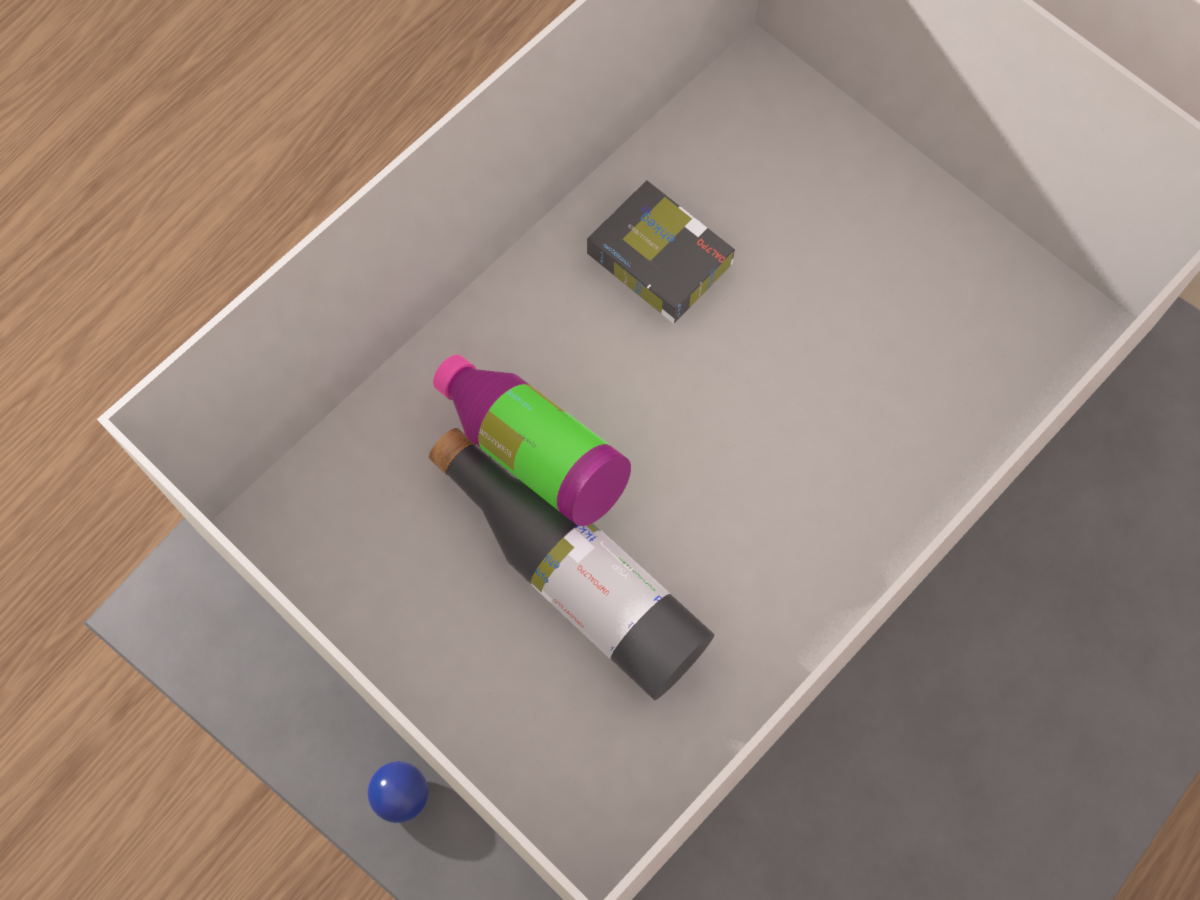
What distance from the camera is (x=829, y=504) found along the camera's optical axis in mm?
1071

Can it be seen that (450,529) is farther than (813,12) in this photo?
No

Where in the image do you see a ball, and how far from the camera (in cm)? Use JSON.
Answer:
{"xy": [398, 792], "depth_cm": 96.8}

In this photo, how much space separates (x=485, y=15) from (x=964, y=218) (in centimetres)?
106.6

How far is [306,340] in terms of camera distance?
3.241 ft

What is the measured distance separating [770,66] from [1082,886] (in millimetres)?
657

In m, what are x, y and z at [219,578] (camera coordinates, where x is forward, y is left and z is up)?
(1.058, 0.269, -0.091)

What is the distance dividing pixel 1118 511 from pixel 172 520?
1138 millimetres

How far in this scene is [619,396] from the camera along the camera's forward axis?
1100 millimetres

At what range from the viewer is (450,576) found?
1.05m

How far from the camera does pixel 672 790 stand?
1003mm

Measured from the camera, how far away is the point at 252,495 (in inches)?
42.35

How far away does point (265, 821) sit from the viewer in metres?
1.67

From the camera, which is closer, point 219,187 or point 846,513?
point 846,513

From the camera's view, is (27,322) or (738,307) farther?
(27,322)

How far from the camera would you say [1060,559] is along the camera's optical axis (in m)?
1.06

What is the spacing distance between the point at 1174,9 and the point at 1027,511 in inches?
14.28

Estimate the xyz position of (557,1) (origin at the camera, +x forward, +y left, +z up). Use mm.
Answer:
(2038, 58, 612)
